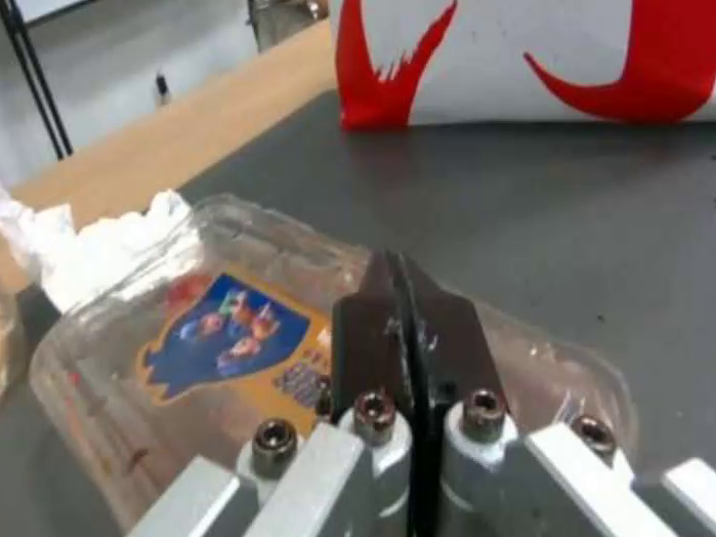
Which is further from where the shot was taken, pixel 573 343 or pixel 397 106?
pixel 397 106

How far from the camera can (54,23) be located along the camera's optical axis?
95.87 inches

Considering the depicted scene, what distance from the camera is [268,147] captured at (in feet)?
1.40

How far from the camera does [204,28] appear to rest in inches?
119.18

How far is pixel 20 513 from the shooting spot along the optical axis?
190mm

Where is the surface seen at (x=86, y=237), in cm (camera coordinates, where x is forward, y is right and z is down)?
(28.5, -15.8, -1.4)

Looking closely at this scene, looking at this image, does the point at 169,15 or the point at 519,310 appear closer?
the point at 519,310

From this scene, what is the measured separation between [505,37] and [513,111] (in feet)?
0.14

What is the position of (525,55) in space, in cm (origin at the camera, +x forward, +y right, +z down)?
(29.5, 9.8, -9.3)

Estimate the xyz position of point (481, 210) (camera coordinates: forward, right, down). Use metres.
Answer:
(0.279, 0.068, -0.024)

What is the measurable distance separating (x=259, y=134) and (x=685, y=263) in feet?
1.12

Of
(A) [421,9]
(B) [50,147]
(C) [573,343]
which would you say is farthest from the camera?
(B) [50,147]

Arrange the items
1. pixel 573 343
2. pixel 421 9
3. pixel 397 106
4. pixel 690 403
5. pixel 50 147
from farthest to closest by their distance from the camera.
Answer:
pixel 50 147 > pixel 397 106 > pixel 421 9 > pixel 573 343 > pixel 690 403

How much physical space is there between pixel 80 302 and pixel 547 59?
10.98 inches

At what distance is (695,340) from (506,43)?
168 mm

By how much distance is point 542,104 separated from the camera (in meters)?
0.32

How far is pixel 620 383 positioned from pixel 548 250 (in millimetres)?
74

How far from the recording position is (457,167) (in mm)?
321

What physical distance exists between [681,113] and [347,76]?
0.725 feet

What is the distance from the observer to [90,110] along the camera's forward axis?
8.637 feet

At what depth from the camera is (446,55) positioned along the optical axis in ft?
1.06

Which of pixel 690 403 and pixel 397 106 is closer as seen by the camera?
pixel 690 403

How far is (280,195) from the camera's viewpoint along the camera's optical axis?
0.35m
